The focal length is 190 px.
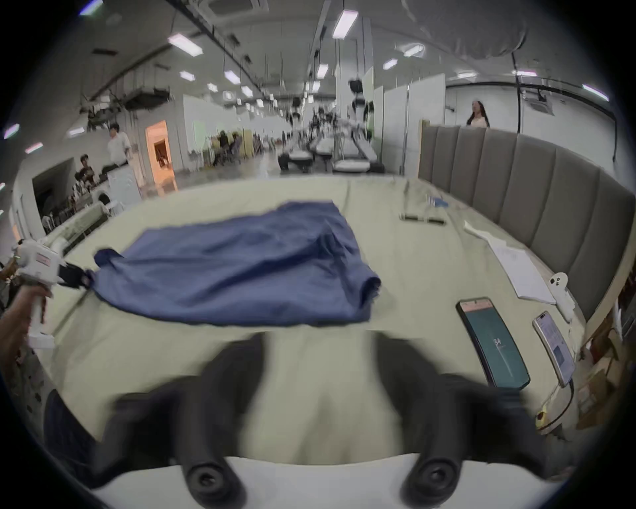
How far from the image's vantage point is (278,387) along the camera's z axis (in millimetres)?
152

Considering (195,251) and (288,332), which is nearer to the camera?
(288,332)

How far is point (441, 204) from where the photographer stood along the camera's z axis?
1.923 ft

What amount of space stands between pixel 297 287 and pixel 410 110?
3471mm

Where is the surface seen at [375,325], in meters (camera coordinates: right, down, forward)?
(0.070, 0.086, 0.211)

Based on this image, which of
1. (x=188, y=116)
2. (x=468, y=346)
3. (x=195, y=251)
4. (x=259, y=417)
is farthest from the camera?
(x=188, y=116)

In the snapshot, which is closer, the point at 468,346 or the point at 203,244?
the point at 468,346

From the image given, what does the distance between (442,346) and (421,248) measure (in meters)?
0.219

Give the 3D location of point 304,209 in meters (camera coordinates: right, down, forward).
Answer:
(-0.033, -0.111, 0.456)

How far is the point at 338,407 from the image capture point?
13.6cm

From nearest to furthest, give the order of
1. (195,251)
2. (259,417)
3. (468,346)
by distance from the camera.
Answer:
(259,417) → (468,346) → (195,251)

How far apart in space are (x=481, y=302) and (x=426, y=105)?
3046mm

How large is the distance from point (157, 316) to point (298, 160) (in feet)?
12.383

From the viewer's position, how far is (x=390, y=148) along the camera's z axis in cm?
320.9

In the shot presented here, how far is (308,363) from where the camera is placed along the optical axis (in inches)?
6.89

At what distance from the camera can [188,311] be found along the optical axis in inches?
8.43

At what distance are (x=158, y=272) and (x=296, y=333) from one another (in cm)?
29.8

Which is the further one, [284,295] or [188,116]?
[188,116]

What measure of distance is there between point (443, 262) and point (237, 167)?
5806mm

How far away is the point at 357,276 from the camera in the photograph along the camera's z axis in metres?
0.235

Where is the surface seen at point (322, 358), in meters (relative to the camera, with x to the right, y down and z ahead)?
(0.005, 0.109, 0.179)

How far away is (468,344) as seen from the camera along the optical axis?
17.2cm

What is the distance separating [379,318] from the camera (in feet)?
0.721
